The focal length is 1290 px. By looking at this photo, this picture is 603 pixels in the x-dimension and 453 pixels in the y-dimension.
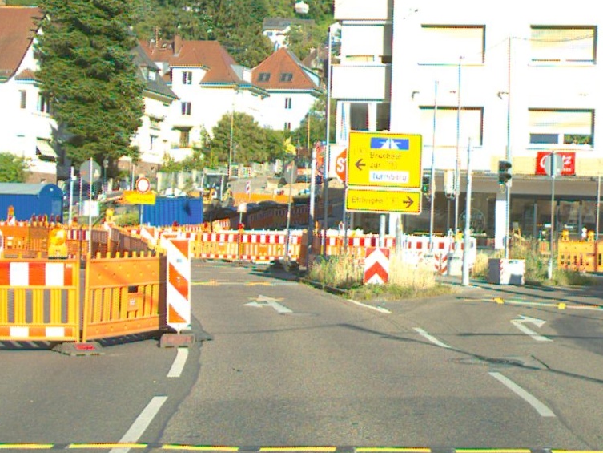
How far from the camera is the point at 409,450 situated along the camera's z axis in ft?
28.9

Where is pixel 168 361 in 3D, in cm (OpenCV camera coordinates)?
(-145, 142, 1448)

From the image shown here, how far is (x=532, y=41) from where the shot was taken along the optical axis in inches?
1912

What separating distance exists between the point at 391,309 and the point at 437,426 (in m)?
13.2

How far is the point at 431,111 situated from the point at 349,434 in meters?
40.7

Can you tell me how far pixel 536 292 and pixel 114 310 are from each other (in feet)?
49.5

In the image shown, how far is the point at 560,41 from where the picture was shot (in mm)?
48266

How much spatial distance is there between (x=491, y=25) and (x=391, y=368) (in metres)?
36.7

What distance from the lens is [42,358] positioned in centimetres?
1497

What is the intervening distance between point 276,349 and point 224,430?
6385 mm

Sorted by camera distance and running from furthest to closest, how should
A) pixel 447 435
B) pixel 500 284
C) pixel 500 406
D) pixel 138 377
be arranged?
pixel 500 284, pixel 138 377, pixel 500 406, pixel 447 435

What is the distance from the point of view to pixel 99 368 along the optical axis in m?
13.7

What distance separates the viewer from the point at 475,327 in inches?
775

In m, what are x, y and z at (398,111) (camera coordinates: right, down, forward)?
(3.74, -4.21, 49.65)

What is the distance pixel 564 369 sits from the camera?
45.5ft

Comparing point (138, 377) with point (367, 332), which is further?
point (367, 332)

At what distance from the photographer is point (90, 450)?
8800 millimetres

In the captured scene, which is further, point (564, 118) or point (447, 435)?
point (564, 118)

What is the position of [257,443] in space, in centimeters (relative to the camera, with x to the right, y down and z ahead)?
(-31, 146, 922)

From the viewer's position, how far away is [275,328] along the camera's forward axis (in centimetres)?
1903

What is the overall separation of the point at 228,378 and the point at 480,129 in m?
37.3

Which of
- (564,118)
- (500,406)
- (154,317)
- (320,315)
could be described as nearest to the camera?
(500,406)

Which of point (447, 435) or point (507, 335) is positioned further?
point (507, 335)
